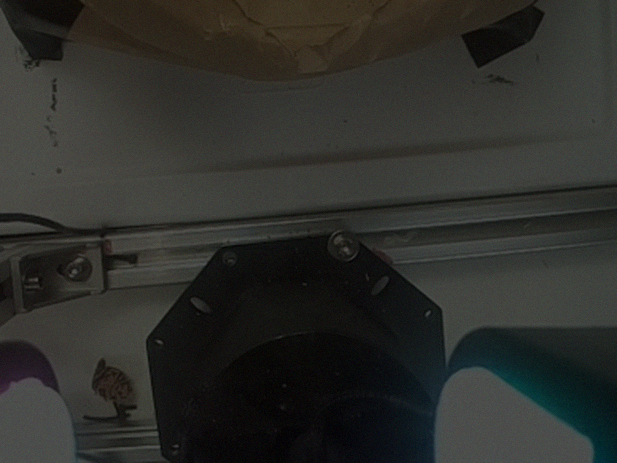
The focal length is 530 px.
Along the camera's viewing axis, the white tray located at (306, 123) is 289 mm out.
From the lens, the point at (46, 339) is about 301 mm away.
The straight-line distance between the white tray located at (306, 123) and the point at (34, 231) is 166 mm.
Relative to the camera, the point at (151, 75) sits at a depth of 276 mm.
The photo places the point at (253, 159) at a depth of 289 mm.
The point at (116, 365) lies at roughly 307 mm from the camera.
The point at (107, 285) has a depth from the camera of 292 mm.
